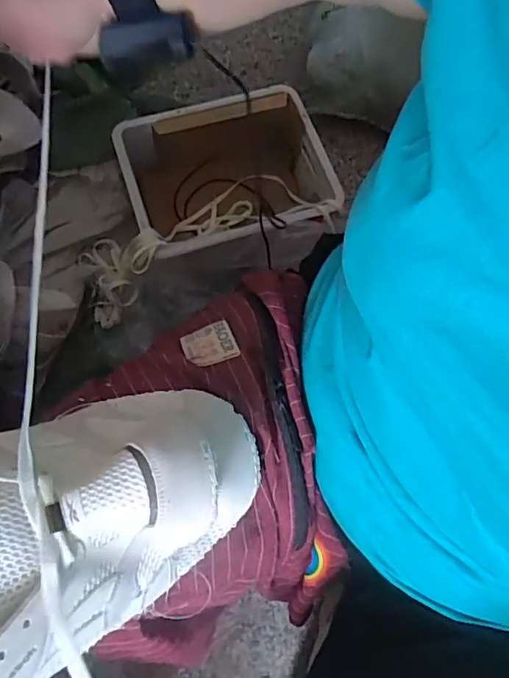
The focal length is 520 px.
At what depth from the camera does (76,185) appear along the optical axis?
848mm

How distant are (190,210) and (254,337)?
0.569 metres

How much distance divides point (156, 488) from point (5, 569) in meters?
0.088

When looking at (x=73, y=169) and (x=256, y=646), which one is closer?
(x=256, y=646)

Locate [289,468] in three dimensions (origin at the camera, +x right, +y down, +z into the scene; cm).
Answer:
(2.4, 8.9, 36.1)

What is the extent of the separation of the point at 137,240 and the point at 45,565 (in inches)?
20.96

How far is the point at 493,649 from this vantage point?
35.3 centimetres

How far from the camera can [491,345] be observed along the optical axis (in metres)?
0.217

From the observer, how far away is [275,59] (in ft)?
3.336

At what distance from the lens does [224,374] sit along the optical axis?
0.369 m

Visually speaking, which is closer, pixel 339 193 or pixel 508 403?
pixel 508 403

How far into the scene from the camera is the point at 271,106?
31.59 inches

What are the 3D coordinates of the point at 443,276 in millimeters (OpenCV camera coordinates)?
(81, -27, 224)

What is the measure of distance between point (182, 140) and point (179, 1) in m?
0.404

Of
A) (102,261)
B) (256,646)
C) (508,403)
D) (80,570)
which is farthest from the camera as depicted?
(102,261)

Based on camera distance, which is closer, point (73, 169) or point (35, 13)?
point (35, 13)

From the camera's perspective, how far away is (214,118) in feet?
2.595

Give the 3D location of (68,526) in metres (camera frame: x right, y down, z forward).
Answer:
(-0.102, 0.103, 0.287)

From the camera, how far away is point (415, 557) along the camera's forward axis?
1.100 feet

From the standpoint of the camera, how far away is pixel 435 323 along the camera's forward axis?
23.1 centimetres

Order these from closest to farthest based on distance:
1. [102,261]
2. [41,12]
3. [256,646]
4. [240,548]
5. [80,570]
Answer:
[80,570] < [240,548] < [41,12] < [256,646] < [102,261]

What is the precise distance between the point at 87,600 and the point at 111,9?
0.414 metres

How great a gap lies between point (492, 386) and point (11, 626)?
25.9 centimetres
